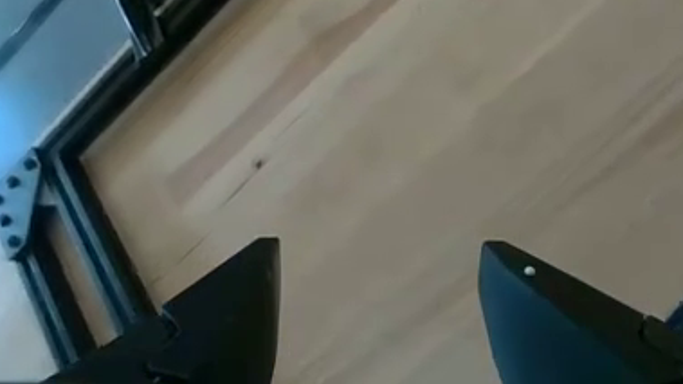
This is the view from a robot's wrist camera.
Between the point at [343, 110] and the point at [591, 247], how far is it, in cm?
Around 16.0 centimeters.
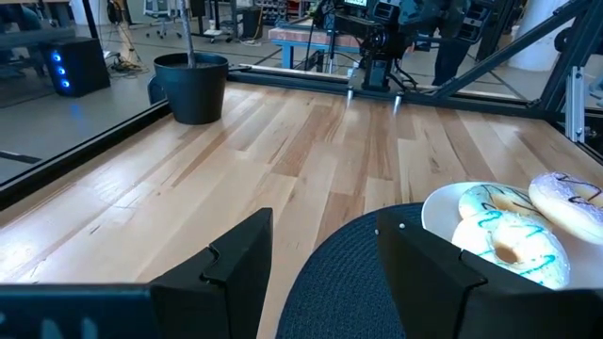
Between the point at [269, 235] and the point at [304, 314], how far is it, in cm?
Around 16.8 centimeters.
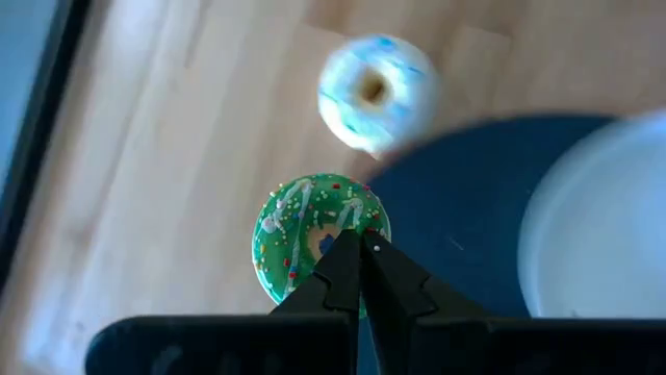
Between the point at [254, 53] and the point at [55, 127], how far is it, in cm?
Around 24.4 centimeters.
